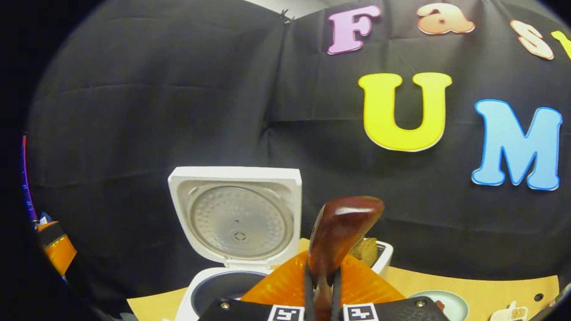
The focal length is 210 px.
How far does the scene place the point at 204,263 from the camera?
101.3 cm

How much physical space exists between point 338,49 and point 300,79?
10.00 inches

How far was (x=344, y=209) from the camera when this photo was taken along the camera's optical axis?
77 mm

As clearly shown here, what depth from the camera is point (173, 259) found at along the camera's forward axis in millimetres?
901

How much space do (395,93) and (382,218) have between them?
0.51 metres

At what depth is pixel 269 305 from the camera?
63 mm

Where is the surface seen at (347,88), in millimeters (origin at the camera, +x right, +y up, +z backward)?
(235, 329, -726)

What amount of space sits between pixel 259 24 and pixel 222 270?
1369mm

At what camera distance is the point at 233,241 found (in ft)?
1.19

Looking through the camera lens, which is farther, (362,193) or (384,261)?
(362,193)

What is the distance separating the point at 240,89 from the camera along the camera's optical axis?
3.309ft

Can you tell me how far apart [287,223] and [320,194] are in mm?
481

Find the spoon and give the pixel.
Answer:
(338, 237)

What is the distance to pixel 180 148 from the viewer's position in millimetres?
907

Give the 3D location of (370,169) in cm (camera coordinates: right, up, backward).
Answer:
(29.8, -3.7, -66.3)

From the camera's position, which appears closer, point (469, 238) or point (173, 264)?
point (469, 238)

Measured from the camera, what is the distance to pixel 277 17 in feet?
3.26

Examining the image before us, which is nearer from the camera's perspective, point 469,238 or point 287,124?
point 469,238
